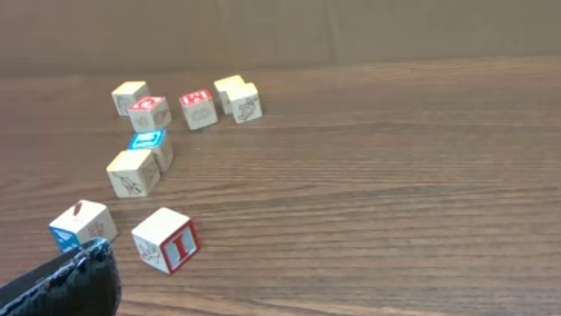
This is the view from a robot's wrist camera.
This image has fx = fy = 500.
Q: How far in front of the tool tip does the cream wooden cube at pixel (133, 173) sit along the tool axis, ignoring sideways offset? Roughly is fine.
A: Around 29 centimetres.
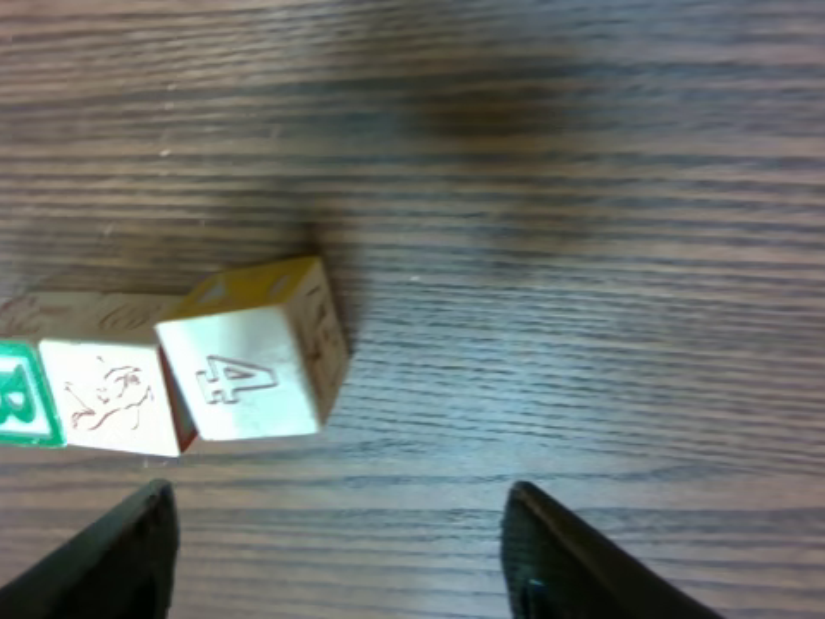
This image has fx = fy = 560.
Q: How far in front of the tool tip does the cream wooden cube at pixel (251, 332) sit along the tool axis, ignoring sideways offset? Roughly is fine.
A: Around 3 centimetres.
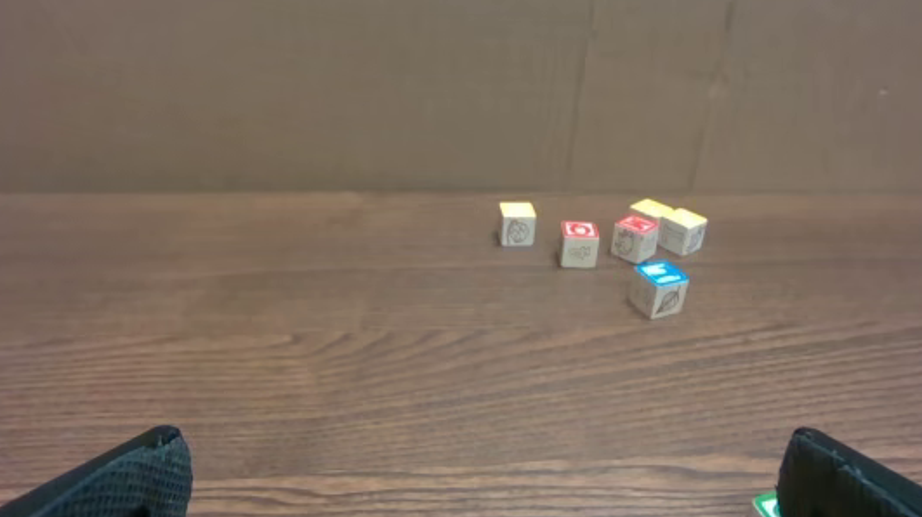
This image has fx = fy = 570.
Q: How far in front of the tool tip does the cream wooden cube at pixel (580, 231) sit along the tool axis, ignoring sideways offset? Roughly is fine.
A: Around 37 centimetres.
